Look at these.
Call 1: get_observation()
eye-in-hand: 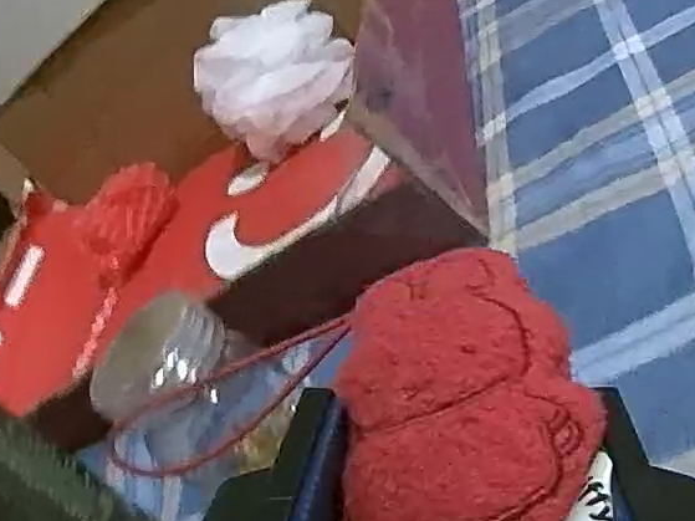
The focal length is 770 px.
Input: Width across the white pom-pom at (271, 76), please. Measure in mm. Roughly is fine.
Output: 92 millimetres
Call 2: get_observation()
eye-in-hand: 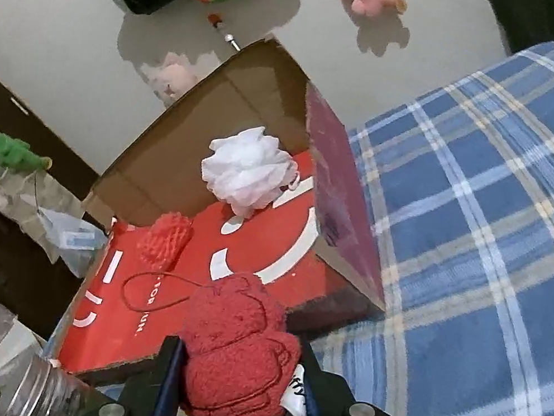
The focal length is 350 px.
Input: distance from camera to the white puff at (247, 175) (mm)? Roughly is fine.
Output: 348 millimetres
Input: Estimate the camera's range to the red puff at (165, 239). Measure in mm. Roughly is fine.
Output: 417 millimetres
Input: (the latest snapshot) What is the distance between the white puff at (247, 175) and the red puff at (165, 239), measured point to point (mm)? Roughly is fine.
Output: 134 millimetres
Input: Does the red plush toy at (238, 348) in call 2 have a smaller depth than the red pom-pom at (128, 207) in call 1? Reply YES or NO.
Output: YES
